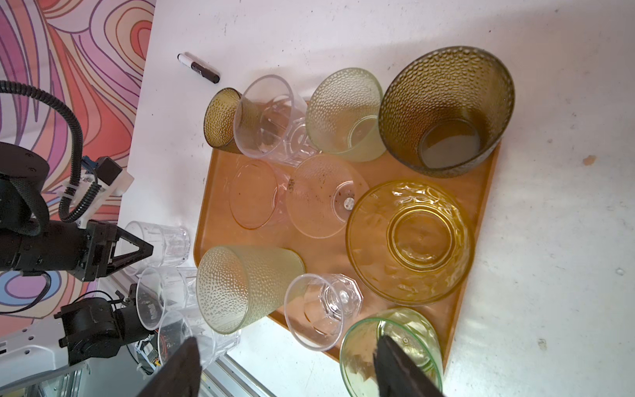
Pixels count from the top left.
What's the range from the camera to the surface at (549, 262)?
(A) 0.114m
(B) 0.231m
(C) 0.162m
B

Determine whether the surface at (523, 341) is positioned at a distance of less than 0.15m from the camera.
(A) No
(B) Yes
A

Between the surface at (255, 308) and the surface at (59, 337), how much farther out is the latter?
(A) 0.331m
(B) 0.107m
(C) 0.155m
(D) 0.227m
B

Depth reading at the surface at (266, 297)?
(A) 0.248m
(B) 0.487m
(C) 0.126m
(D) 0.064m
A

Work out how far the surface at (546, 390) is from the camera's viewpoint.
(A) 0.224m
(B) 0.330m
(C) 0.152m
A

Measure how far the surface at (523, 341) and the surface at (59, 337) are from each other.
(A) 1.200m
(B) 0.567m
B

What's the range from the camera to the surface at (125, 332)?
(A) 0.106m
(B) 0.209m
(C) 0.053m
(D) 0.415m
D

